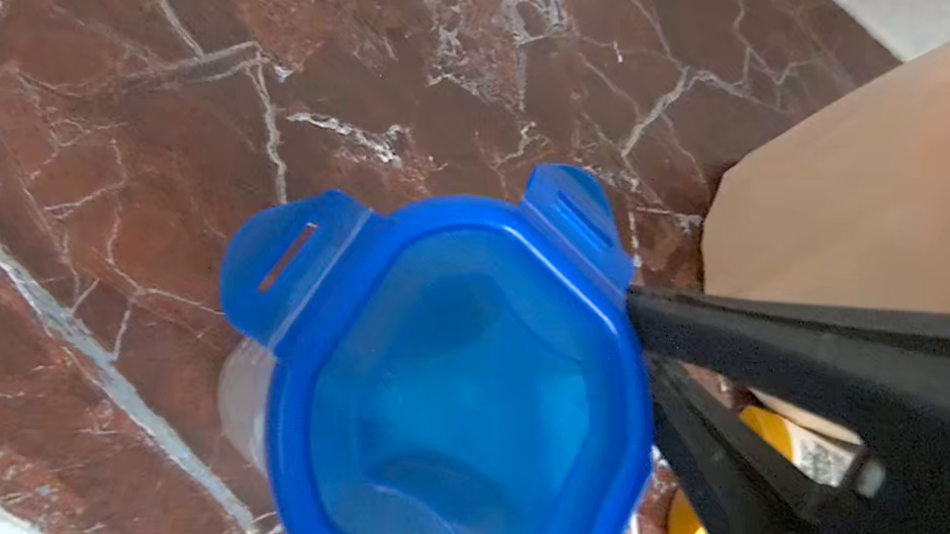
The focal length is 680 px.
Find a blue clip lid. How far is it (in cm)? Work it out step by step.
Position in the image: (508, 460)
Edges: (270, 475), (644, 373)
Apparent size = √((644 − 270)² + (475 − 373)²) = 388 px
Physical size ≈ 8.6 cm
Distance from the camera = focal length × physical size / apparent size = 680 × 8.6 / 388 = 15.1 cm
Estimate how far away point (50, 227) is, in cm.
24.7
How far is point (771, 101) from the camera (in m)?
0.44
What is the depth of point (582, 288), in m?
0.16
